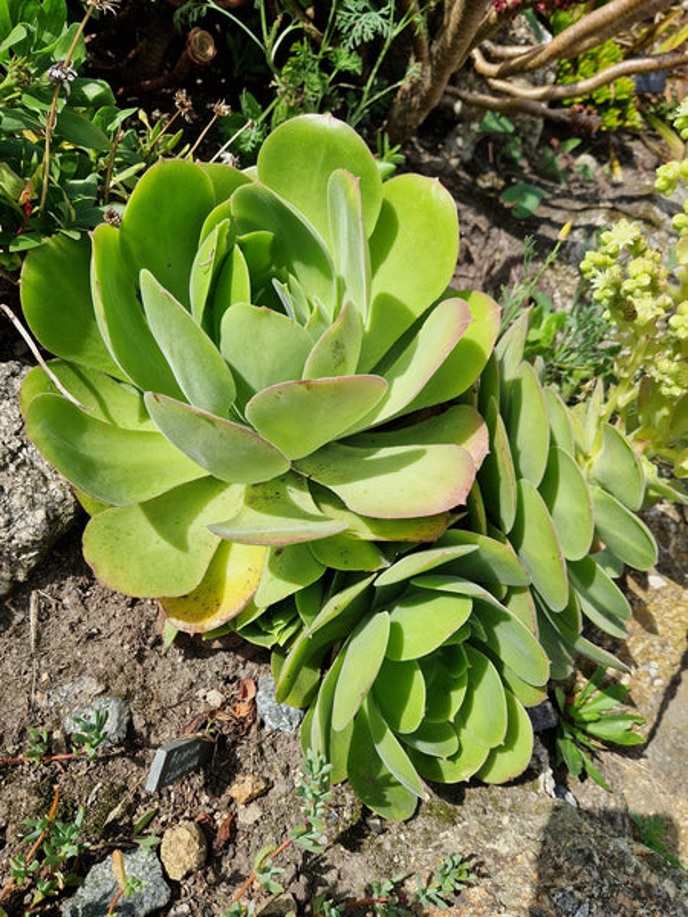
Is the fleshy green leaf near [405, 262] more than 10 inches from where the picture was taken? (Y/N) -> Y.
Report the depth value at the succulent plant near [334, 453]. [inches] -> 25.0 inches.
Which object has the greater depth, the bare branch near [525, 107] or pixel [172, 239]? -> The bare branch near [525, 107].
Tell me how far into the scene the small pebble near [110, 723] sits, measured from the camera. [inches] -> 24.7 inches.
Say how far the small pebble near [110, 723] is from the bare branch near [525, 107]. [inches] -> 27.8 inches.
